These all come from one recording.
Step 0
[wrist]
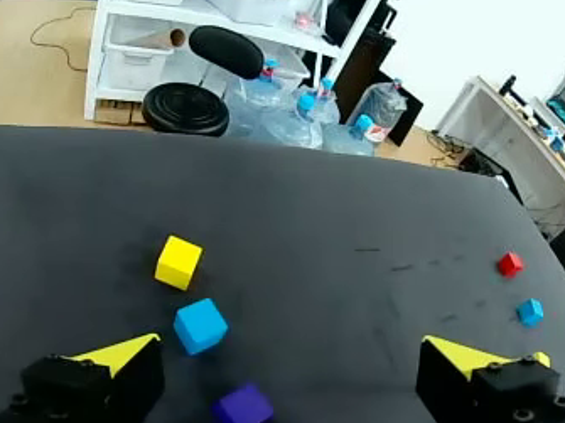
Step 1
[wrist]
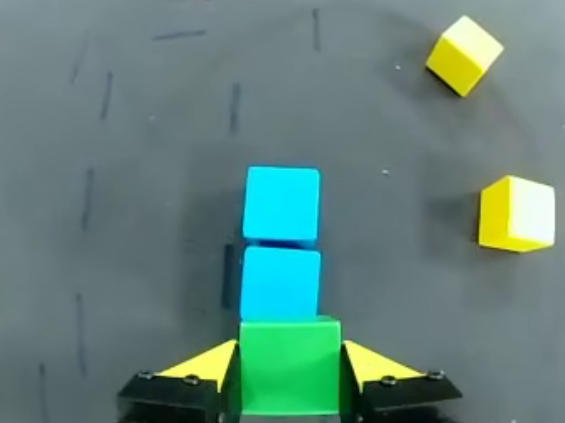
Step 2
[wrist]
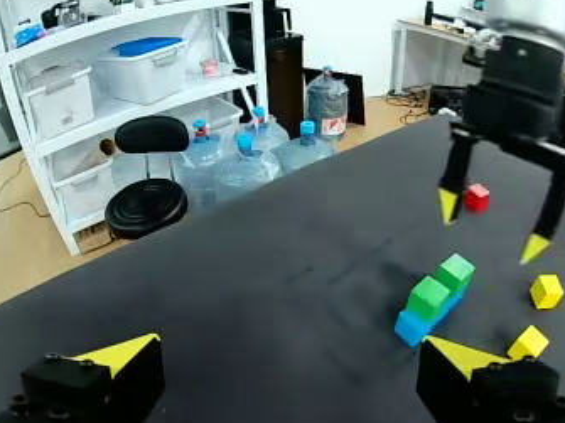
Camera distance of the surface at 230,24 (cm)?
Approximately 181.4 cm.

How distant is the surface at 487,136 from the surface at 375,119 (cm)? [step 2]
Approximately 234.6 cm.

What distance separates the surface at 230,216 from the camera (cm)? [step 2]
Approximately 51.2 cm.

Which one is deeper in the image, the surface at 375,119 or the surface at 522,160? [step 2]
The surface at 375,119.

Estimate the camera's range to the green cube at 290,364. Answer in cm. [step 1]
Approximately 10.0 cm.

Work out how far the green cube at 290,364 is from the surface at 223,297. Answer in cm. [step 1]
Approximately 7.4 cm.

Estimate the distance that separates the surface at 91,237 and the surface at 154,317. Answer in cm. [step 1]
Approximately 5.7 cm.

